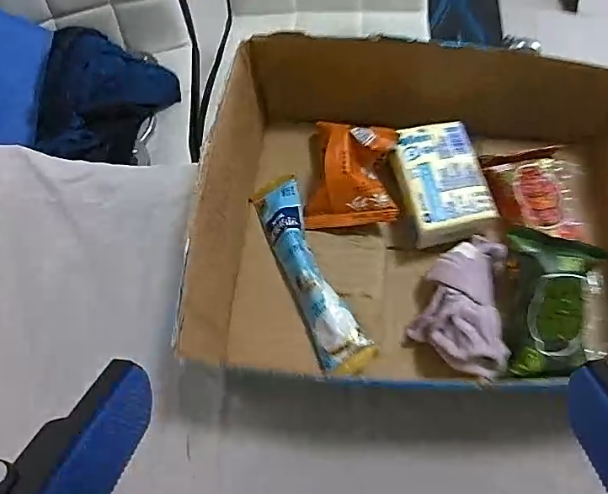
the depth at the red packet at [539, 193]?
about 39.7 centimetres
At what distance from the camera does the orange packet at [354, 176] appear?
about 39.5 centimetres
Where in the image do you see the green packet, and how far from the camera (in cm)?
[556, 306], 33.5 centimetres
